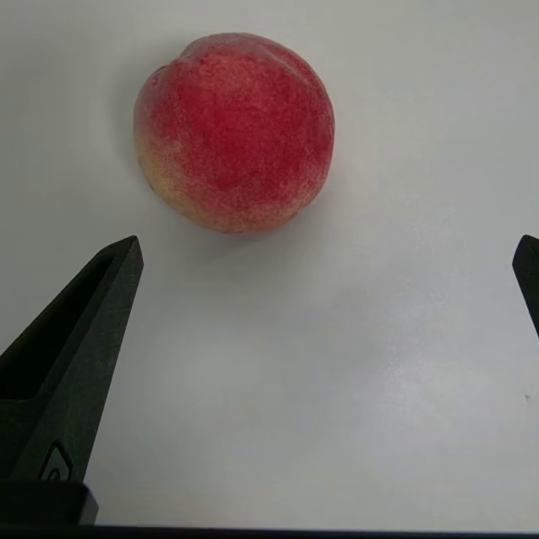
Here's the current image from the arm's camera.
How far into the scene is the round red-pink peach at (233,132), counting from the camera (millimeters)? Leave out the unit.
149
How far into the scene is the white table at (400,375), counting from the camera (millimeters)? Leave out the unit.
239
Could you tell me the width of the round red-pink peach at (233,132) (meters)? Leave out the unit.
0.070
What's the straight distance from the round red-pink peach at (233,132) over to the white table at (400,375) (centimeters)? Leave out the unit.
14.8
